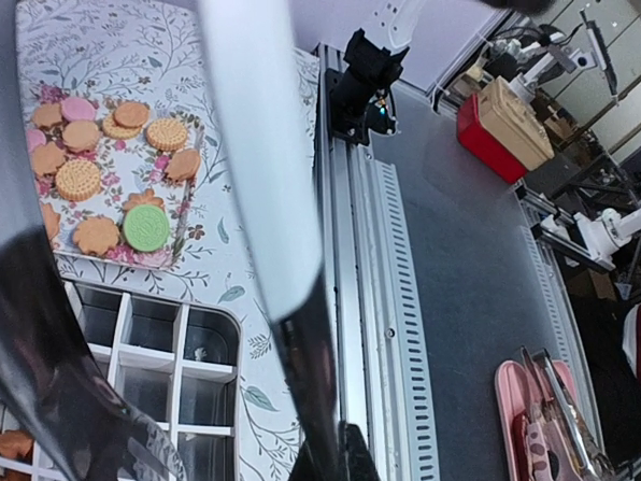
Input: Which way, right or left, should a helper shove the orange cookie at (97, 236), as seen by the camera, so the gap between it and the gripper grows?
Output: left
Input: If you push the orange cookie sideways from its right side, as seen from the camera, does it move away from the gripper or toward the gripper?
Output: away from the gripper
